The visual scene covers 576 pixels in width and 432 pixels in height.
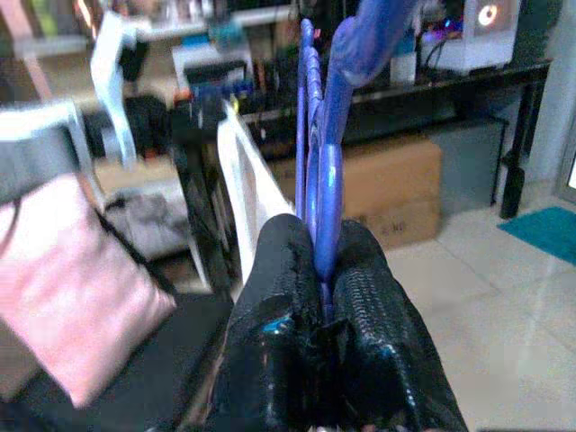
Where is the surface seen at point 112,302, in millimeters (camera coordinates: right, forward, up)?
(-361, 743, -189)

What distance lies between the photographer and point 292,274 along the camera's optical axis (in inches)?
2.61

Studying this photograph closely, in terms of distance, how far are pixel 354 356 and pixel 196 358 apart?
763mm

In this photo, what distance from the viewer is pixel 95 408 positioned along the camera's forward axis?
0.679 meters

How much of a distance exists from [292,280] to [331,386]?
1.9 cm

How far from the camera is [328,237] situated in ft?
0.239

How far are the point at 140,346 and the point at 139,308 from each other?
0.273 ft

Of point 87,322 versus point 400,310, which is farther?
point 87,322

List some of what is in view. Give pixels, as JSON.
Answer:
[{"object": "purple hanger", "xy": [327, 179]}]

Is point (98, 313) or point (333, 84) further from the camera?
point (98, 313)

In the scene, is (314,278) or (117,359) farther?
(117,359)

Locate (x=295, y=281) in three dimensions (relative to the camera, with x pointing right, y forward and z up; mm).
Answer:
(1, 65, -13)

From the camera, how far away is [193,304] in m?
0.883

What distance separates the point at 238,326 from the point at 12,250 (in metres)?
0.730

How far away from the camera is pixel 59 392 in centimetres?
71.8

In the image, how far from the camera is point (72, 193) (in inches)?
27.21

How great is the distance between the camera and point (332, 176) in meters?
0.074

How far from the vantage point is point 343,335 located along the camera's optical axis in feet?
0.203
